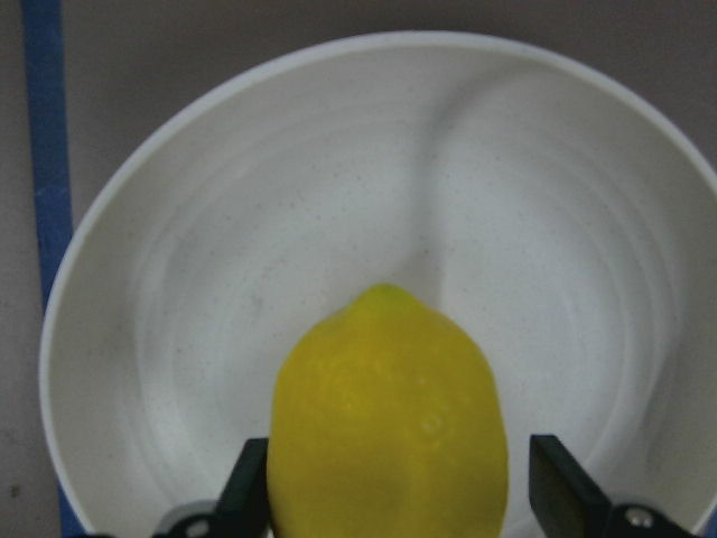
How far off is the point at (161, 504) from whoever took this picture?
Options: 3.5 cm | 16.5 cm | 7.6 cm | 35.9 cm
16.5 cm

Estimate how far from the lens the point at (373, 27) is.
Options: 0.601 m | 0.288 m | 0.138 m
0.138 m

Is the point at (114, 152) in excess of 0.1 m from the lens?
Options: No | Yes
Yes

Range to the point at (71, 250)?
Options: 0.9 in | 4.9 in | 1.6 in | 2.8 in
4.9 in

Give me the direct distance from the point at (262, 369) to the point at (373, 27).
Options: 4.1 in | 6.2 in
4.1 in

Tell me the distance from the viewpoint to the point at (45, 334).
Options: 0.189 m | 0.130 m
0.130 m

